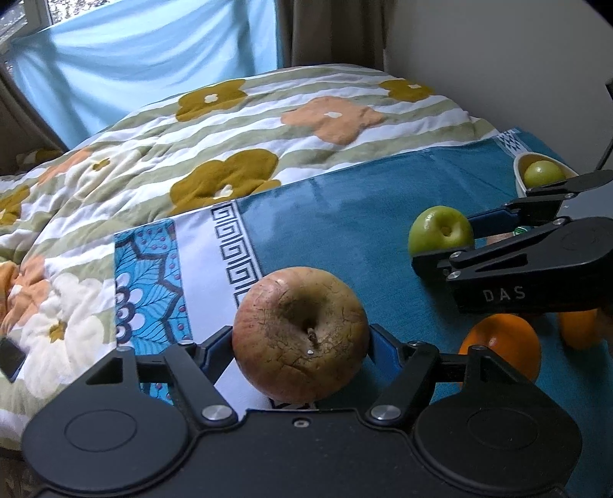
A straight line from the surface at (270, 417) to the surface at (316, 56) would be 150.9 centimetres long.
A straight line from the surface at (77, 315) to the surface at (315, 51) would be 141.9 centimetres long.
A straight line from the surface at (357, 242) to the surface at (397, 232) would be 3.9 centimetres long.
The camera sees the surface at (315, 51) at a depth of 110.1 centimetres.
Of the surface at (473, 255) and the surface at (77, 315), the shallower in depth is the surface at (473, 255).
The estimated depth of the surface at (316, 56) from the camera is 112.5 centimetres.
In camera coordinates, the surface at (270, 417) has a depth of 6.2 centimetres.
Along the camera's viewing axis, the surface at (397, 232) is 23.9 centimetres out.
